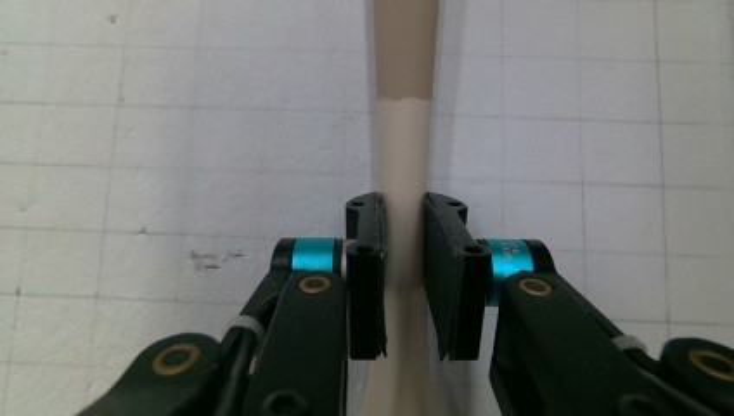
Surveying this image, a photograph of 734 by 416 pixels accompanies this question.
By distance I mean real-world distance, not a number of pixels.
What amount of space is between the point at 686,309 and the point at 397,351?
8.9 cm

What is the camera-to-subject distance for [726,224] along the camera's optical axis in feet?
0.367

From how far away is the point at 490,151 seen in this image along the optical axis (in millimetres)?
115

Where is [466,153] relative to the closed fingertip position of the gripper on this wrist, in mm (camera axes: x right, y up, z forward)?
(21, 24, 1)

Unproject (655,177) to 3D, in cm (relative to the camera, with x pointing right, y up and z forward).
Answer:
(8.8, 0.9, 11.3)

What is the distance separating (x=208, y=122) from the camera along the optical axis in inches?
4.60

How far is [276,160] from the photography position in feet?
0.379

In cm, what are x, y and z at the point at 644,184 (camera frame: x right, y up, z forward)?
(8.4, 0.7, 11.3)

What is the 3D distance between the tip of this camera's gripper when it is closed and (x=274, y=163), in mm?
43

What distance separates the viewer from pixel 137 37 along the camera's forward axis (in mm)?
119

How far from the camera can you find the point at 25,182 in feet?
0.380

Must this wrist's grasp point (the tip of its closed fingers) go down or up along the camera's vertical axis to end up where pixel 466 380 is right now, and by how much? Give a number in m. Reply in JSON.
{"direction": "down", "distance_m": 0.036}

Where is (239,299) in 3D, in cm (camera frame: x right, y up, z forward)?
(-3.8, -2.7, 11.2)

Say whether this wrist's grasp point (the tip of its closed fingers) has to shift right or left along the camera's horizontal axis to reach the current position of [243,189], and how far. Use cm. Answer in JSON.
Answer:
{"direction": "left", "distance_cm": 4.7}

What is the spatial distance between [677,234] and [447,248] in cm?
8.4

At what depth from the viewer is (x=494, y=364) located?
0.236 ft

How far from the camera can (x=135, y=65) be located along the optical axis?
119 mm

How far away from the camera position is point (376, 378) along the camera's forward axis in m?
0.093

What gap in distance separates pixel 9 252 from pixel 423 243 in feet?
0.410

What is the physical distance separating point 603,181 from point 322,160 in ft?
0.281

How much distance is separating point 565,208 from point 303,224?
79mm

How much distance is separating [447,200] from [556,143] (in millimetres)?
47
